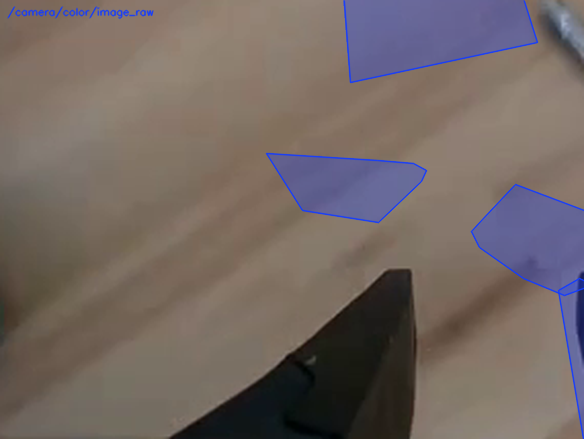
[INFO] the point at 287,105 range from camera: 25.0 cm
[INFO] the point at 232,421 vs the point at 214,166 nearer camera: The point at 232,421
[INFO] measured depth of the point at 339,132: 24.6 cm
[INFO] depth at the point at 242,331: 24.4 cm
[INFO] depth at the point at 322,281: 24.2 cm
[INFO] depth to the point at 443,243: 23.6 cm
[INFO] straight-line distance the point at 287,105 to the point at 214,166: 3.5 cm
